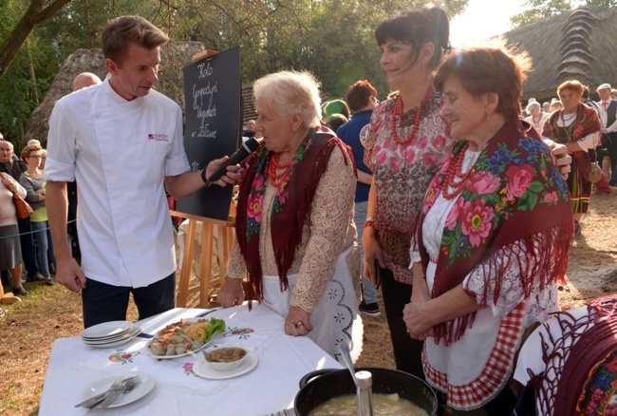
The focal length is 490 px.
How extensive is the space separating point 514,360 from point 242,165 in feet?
4.83

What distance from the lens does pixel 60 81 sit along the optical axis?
1162 centimetres

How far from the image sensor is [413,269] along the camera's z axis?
1873 millimetres

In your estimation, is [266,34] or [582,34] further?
[582,34]

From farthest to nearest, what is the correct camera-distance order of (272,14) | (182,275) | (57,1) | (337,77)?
(337,77) > (272,14) > (57,1) > (182,275)

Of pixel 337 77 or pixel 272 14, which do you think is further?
pixel 337 77

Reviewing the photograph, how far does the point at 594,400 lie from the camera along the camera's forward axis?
41.7 inches

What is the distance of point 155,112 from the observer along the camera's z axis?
233cm

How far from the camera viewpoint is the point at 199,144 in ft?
8.63

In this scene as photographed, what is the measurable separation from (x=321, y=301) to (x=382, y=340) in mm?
2234

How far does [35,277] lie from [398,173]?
6211 mm

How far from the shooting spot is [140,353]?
1.68m

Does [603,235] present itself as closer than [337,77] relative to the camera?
Yes

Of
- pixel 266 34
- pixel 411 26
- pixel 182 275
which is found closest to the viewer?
pixel 411 26

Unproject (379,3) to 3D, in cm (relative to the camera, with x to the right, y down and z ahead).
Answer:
(141, -409, 990)

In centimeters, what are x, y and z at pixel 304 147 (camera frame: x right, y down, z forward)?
(-2, -25, 202)

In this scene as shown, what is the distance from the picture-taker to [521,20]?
49875mm

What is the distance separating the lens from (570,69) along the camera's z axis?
17.2 metres

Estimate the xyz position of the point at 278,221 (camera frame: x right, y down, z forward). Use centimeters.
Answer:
(-12, 5, 195)

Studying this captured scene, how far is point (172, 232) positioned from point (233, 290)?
1.50 feet

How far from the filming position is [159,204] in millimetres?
2305

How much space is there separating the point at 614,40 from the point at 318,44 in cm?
1141

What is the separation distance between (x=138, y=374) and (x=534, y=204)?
4.15 ft
